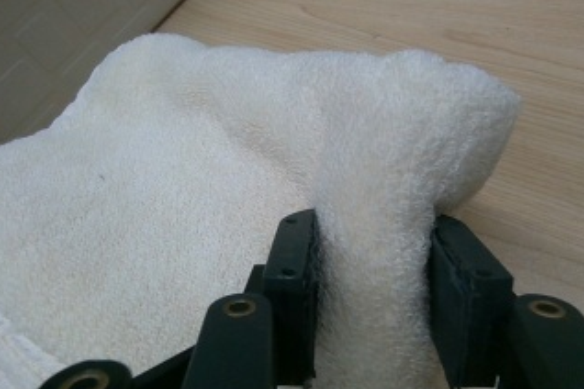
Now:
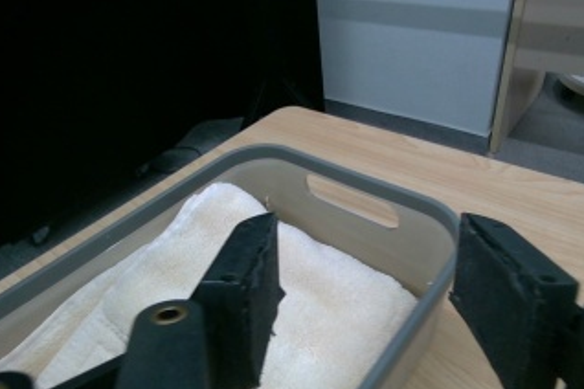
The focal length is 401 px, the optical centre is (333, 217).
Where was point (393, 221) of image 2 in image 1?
out of view
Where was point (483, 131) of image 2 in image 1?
out of view
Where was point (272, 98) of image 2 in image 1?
out of view
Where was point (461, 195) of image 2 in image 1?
out of view
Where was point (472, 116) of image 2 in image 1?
out of view
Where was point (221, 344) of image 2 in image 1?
on the gripper
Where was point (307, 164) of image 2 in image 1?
out of view
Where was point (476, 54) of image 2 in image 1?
out of view
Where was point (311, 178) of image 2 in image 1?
out of view
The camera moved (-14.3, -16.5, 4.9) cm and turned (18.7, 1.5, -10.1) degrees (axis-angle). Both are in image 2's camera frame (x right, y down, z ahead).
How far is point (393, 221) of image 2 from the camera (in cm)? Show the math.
In image 1: out of view, so can't triangulate
Depth by eye ≈ 31.4 cm
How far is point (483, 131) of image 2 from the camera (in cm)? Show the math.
In image 1: out of view, so can't triangulate
Depth by eye ≈ 139.3 cm
